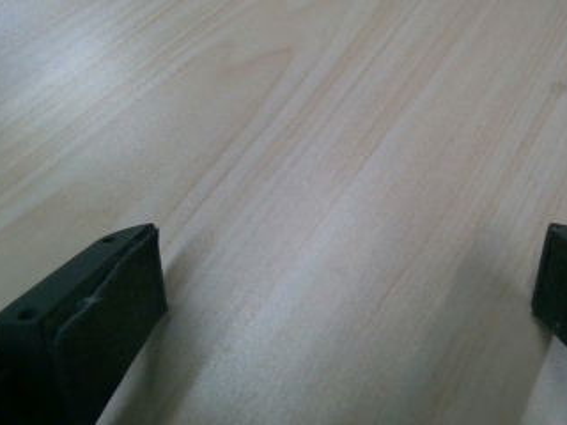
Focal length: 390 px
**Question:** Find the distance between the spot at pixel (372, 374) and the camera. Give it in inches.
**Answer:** 4 in.

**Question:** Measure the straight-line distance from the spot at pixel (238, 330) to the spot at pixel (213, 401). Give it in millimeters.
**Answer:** 17 mm.

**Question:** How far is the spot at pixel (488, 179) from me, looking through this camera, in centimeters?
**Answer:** 11 cm.

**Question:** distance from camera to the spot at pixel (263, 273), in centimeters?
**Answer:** 10 cm.

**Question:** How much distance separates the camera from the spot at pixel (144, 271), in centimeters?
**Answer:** 8 cm.

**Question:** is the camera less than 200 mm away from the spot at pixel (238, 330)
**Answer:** Yep.

